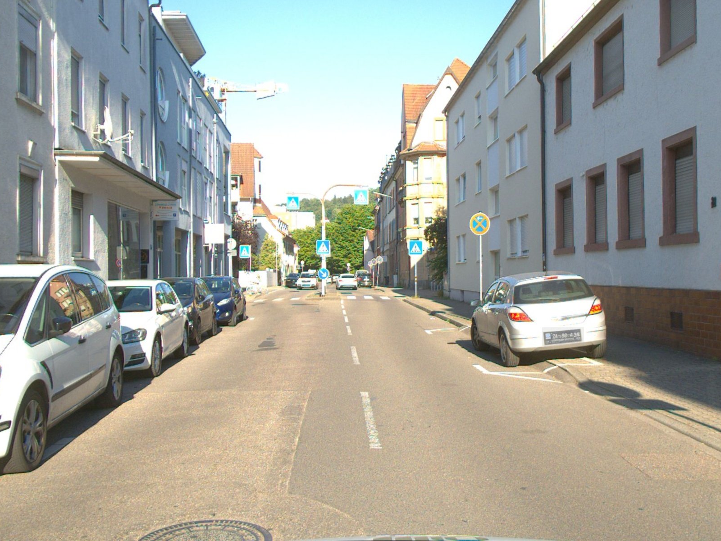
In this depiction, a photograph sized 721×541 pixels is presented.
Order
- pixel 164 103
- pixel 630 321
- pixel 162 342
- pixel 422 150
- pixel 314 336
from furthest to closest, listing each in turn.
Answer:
pixel 422 150, pixel 164 103, pixel 314 336, pixel 630 321, pixel 162 342

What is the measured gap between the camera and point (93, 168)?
61.2 feet

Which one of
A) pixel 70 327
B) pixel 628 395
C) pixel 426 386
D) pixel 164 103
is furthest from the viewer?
pixel 164 103

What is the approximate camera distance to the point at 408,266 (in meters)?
63.9

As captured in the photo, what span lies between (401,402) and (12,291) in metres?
4.37

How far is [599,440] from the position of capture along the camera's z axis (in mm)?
6720

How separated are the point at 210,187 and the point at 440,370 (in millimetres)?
32703

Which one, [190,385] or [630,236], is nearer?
[190,385]

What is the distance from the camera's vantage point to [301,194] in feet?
156

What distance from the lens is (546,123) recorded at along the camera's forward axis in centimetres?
2058

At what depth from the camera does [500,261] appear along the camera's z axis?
26.9 metres

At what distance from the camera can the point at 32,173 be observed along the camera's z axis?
638 inches

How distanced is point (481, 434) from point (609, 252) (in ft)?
33.2

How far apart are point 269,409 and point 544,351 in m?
6.62

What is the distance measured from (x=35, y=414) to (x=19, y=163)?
35.8ft

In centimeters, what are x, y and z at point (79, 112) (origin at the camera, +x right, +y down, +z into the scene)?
(-737, -395, 1938)

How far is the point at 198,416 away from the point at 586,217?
12.0 m

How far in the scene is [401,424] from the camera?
24.5 feet

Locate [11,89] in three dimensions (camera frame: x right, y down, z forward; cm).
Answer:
(-711, -352, 1517)

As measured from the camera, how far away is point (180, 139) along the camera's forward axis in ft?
109

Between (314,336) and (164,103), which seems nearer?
(314,336)

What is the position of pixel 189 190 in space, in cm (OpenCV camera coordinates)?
(-818, -364, 3518)

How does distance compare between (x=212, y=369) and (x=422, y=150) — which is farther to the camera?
(x=422, y=150)
